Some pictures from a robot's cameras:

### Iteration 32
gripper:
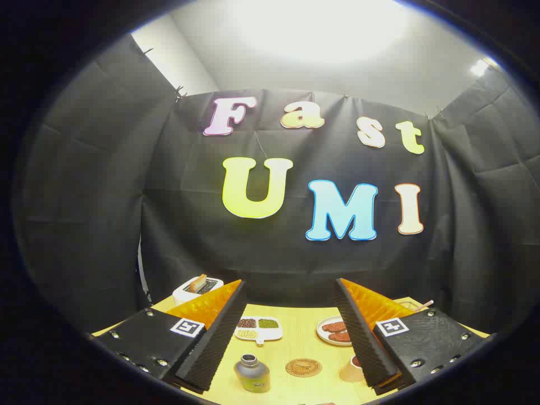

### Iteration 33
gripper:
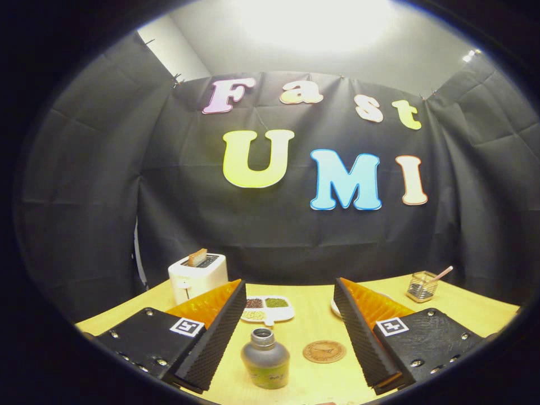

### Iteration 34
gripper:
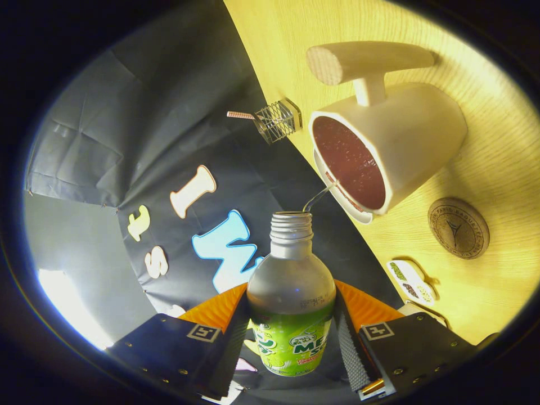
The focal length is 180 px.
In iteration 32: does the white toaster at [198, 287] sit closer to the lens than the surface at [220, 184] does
yes
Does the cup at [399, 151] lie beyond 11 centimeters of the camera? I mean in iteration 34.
no
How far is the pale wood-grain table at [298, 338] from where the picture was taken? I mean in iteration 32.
approx. 39 centimeters
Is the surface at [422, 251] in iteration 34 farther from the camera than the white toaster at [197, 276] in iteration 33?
no
